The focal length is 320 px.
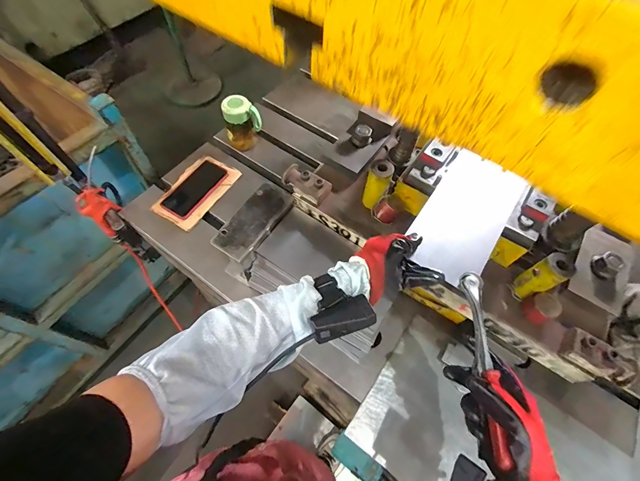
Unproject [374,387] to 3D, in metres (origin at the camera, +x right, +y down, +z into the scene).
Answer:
(0.098, 0.267, 0.582)

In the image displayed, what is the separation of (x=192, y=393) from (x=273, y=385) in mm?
1142

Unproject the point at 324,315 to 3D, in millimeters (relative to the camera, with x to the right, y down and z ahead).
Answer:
(5, 83, 355)

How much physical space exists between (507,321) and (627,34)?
50.0cm

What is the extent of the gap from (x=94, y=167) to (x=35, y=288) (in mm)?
424

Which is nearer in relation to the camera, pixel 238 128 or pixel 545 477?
pixel 545 477

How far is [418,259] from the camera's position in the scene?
0.474m

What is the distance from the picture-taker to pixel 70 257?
1.051 m

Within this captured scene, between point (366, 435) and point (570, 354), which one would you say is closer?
point (570, 354)

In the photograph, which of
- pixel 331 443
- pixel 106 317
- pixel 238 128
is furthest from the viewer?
pixel 106 317

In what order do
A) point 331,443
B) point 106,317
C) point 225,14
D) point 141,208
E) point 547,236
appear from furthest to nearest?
1. point 106,317
2. point 331,443
3. point 141,208
4. point 547,236
5. point 225,14

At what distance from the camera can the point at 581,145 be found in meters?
0.152

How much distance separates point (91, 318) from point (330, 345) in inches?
46.25

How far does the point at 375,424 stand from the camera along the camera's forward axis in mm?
554

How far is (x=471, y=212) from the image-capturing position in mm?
518

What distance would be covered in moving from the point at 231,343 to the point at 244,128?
25.68 inches

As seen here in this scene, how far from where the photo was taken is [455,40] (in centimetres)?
15.2

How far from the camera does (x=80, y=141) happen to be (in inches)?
33.21

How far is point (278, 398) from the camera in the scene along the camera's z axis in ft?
4.397

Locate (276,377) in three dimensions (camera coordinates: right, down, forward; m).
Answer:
(-0.184, 0.574, 1.340)

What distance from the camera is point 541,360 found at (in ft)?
1.720

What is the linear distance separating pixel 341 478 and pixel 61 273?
122.9 centimetres
